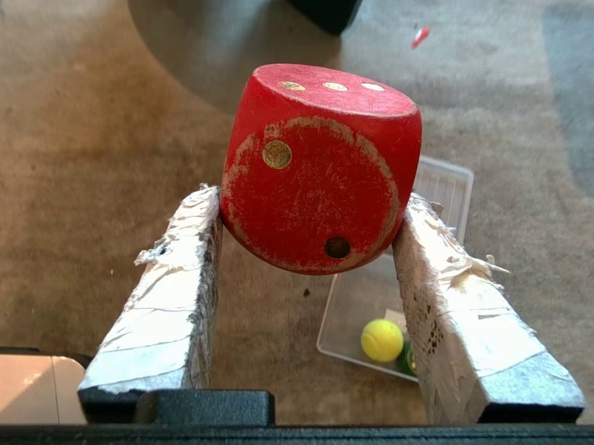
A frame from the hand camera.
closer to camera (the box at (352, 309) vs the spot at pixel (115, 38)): the box at (352, 309)
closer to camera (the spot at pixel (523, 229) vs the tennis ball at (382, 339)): the tennis ball at (382, 339)
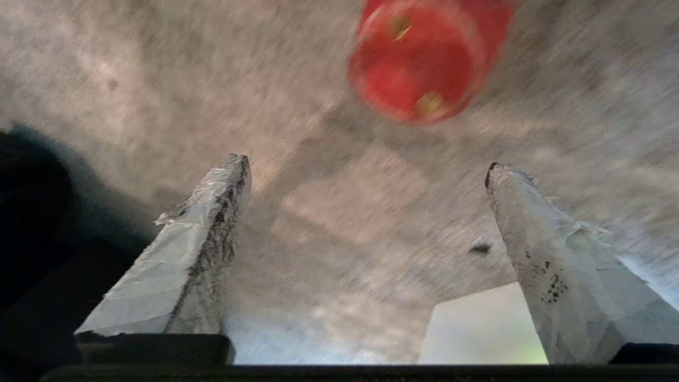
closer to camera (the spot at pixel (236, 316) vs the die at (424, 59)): the die at (424, 59)
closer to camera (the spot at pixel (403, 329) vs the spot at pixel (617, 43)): the spot at pixel (617, 43)
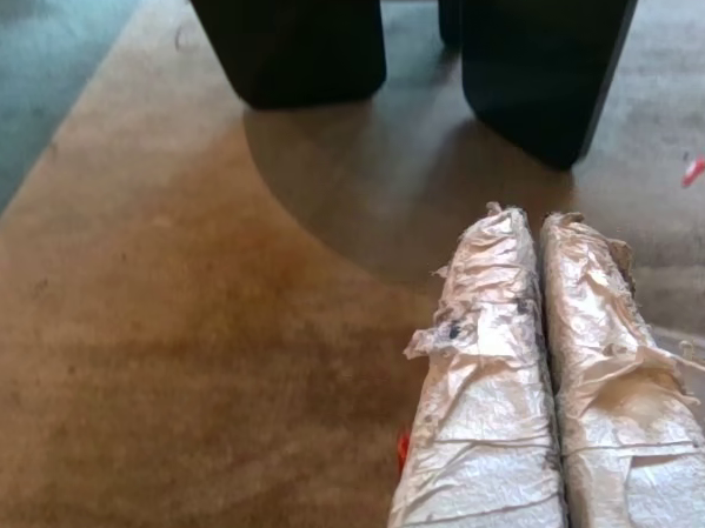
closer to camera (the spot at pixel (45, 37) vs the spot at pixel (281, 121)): the spot at pixel (281, 121)
